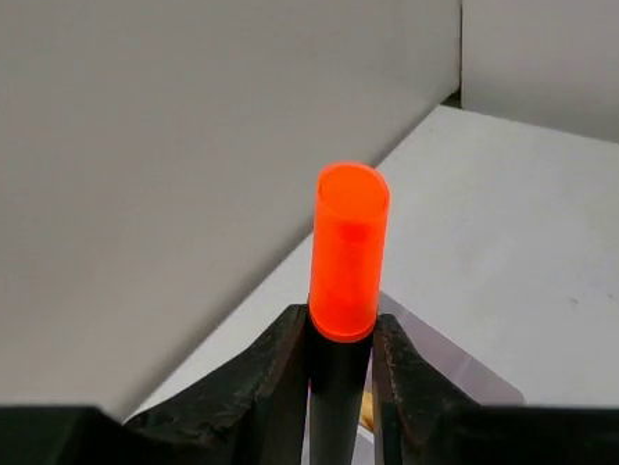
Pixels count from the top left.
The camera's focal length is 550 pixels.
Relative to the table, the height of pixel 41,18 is 318mm.
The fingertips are 301mm off the table.
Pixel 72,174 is 224mm above the table.
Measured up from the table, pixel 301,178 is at 72mm.
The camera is 416mm above the table.
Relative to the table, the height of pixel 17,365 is 125mm.
